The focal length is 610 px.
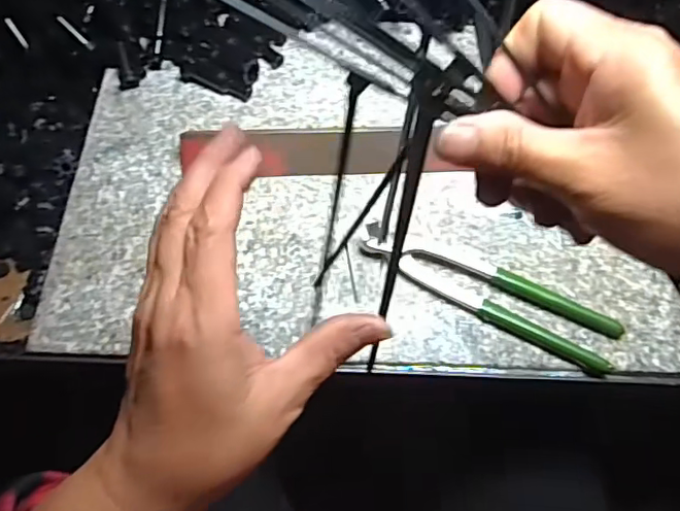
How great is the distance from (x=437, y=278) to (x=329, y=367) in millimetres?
227

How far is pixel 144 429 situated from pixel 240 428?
0.123 ft

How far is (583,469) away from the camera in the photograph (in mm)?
636

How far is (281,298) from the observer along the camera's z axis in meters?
0.452

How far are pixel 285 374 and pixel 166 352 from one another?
0.048m

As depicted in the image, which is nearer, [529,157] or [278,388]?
[529,157]

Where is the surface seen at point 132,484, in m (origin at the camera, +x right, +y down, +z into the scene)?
(-0.081, 0.090, 0.238)

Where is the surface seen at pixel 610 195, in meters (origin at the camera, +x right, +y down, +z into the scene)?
(0.086, -0.019, 0.194)

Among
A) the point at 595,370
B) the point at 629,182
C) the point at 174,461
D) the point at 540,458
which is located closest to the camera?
the point at 629,182

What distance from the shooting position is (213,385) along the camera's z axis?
226 millimetres

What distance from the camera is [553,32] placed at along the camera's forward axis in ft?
0.692

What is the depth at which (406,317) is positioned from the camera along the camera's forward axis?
0.446m

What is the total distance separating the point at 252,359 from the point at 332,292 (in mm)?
211

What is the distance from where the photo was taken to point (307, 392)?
250 mm

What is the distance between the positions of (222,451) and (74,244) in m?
0.298

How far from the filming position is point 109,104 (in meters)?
0.541

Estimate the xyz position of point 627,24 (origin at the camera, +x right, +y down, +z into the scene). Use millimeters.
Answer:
(95, -77, 202)

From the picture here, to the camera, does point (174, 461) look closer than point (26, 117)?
Yes

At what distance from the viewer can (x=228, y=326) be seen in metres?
0.230

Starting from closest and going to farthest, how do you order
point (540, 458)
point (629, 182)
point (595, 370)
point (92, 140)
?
point (629, 182) < point (595, 370) < point (92, 140) < point (540, 458)

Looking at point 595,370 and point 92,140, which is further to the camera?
point 92,140

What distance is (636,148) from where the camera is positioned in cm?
19.0

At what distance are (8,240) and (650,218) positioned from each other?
463mm
